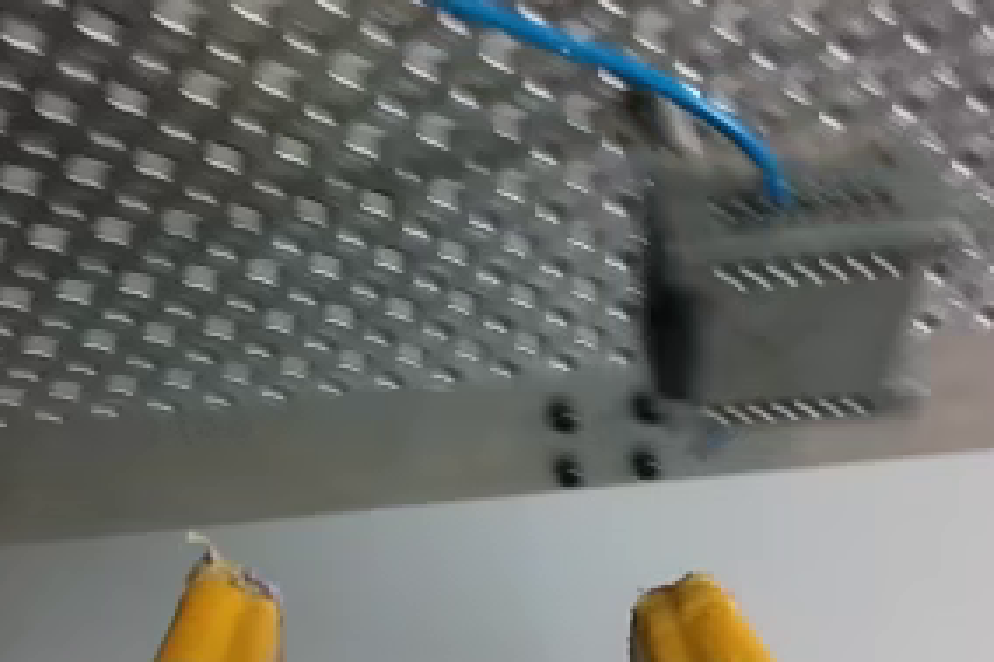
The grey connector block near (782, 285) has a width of 4.2 cm.
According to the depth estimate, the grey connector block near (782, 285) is 16.8 cm from the camera.
